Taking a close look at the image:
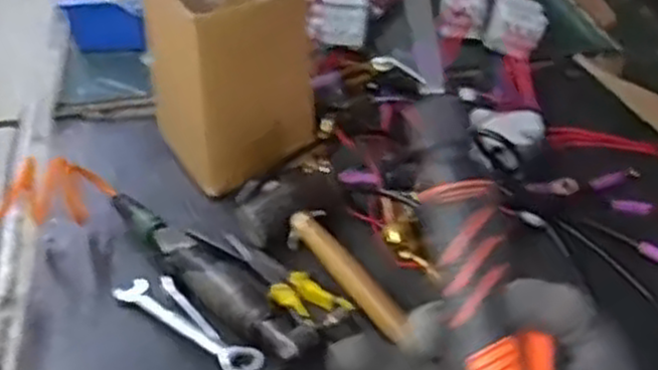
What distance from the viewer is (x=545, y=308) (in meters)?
0.372

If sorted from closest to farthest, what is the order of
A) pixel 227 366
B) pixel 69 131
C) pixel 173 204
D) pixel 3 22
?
pixel 227 366 < pixel 173 204 < pixel 69 131 < pixel 3 22

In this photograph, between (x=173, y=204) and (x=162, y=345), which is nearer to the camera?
(x=162, y=345)

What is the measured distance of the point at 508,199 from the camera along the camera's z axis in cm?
80.9

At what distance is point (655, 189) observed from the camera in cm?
86.4

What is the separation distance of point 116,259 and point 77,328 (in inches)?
3.61

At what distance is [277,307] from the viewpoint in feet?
2.396

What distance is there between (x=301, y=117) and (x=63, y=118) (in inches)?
13.15

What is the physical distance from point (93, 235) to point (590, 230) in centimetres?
51.1

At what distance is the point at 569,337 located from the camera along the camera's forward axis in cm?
37.4

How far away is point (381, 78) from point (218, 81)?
292 millimetres

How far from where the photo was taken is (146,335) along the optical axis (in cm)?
71.0

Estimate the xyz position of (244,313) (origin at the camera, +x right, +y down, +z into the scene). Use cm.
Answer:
(-7.5, 11.4, 70.8)

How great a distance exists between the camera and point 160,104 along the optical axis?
923 millimetres

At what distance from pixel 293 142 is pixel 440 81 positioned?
24.6cm

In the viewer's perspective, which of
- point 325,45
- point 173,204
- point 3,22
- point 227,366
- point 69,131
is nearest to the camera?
point 227,366

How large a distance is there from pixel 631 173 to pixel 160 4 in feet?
1.789

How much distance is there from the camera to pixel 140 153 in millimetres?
940

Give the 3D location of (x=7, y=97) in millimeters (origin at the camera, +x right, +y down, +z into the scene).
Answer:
(-432, -118, 1081)

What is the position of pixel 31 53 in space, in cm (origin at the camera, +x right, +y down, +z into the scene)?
(-43.0, -19.0, 116.2)

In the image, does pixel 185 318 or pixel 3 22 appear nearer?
pixel 185 318

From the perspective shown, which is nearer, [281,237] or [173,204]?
[281,237]

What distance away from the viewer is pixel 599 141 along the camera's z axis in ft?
3.022
